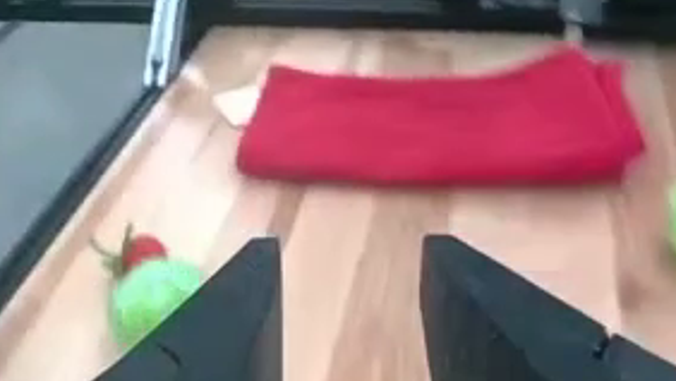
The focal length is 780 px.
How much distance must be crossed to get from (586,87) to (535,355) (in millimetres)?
452

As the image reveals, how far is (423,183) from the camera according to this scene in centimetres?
48.2

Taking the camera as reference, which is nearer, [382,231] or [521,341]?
[521,341]

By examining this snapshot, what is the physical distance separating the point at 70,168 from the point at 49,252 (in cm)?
8.5

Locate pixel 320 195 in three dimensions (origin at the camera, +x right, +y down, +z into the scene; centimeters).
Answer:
(-1.2, 0.2, 48.4)

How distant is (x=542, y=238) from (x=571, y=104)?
0.322 feet

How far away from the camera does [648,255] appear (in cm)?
42.9

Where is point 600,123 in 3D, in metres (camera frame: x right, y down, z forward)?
(0.153, -0.040, 0.470)

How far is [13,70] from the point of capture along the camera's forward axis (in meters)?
2.395

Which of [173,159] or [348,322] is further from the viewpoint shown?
[173,159]

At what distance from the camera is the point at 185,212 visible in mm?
477

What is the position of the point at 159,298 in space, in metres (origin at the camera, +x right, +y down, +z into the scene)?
(-0.085, 0.051, 0.368)

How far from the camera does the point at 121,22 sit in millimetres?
708

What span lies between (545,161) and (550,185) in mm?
20

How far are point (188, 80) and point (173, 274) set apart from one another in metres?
0.266

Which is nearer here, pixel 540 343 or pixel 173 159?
pixel 540 343

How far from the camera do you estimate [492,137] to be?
491 mm

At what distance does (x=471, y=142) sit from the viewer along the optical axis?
0.491 meters

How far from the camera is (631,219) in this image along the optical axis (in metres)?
0.452

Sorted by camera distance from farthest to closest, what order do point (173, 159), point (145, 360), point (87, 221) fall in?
point (173, 159) → point (87, 221) → point (145, 360)

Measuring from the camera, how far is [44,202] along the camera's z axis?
1.607ft

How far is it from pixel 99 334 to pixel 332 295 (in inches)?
4.81

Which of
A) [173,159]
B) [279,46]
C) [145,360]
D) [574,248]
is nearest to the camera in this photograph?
[145,360]
